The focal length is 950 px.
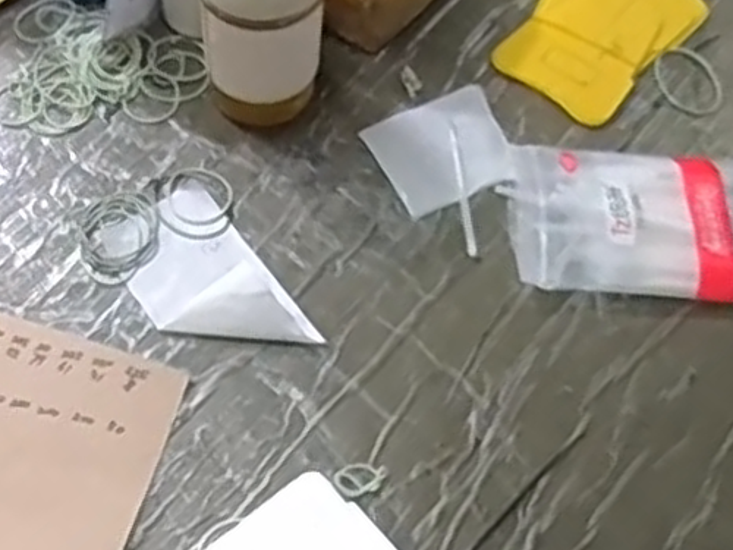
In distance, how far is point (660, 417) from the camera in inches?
24.27

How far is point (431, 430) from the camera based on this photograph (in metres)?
0.599

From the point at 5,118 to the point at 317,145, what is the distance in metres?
0.232

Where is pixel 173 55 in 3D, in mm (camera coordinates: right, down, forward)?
(-148, -169, 711)

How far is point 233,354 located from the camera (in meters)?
0.607

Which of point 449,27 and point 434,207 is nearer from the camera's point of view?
point 434,207

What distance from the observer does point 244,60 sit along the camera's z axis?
0.628 meters

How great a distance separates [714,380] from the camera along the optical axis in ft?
2.070

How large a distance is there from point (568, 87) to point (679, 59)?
9.1cm

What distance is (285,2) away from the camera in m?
0.584

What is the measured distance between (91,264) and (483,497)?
0.293m

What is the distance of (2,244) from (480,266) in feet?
1.076

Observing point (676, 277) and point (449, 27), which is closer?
point (676, 277)

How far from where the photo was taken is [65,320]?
0.605 meters

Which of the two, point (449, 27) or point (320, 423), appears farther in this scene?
point (449, 27)

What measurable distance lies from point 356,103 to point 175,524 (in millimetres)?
332

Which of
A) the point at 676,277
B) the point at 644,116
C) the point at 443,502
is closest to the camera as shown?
the point at 443,502

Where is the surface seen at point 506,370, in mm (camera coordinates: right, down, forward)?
(88, 60, 622)

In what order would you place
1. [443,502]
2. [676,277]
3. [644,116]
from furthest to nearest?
1. [644,116]
2. [676,277]
3. [443,502]

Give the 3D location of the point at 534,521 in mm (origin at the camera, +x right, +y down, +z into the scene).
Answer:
(97, 145, 578)

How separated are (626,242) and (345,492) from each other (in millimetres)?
248

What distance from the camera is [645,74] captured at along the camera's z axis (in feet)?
2.402

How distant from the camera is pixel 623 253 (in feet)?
2.123
